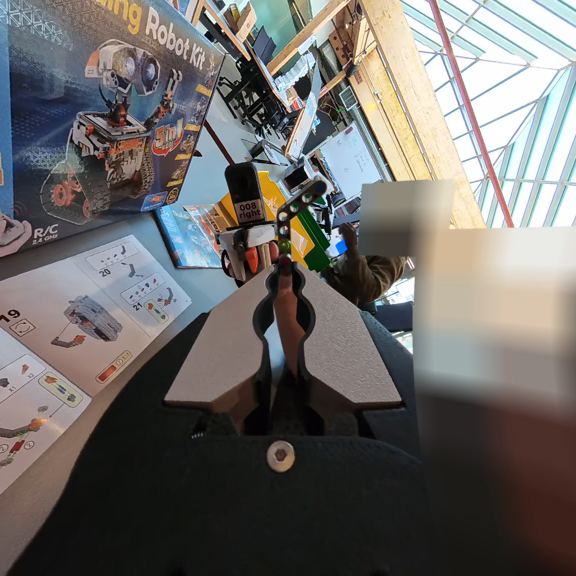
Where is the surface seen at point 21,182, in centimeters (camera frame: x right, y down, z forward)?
(-19.8, -7.8, 17.9)

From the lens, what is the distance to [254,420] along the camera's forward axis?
37.5 cm

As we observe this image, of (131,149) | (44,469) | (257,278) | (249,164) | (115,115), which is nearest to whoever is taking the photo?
(257,278)

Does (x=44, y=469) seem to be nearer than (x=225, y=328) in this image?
No

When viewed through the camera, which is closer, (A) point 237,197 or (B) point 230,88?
(A) point 237,197

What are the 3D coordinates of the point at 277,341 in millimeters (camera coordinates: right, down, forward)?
(-23, 121, 547)

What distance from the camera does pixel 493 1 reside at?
4660 millimetres

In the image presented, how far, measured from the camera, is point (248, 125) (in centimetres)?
430.5

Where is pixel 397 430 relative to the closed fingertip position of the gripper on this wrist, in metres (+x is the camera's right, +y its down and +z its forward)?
(0.027, 0.048, -0.095)

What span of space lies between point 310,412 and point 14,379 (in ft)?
1.38

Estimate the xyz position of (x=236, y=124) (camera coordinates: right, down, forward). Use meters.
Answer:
(-0.796, -2.538, 3.740)

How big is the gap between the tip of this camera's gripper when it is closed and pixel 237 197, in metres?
0.24

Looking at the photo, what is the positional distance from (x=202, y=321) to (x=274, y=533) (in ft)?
0.22

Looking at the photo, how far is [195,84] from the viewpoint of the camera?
0.29 meters

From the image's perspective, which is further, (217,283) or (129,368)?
(217,283)

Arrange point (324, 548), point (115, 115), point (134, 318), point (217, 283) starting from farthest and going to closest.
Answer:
point (217, 283)
point (134, 318)
point (115, 115)
point (324, 548)

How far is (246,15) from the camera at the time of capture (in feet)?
7.46

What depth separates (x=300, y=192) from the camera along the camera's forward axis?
0.12 m

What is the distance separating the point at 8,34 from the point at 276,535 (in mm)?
253

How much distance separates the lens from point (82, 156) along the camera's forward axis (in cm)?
21.1

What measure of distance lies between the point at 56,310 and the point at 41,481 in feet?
0.44

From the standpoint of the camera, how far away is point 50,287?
231mm

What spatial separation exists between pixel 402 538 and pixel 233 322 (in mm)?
70

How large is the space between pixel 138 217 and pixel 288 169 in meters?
1.48

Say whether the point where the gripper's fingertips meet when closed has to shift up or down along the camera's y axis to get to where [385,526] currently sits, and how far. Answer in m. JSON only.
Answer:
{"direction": "down", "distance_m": 0.055}

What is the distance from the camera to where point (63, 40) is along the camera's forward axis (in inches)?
6.09

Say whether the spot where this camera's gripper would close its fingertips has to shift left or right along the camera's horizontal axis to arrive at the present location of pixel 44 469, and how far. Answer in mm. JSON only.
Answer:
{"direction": "left", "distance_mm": 183}
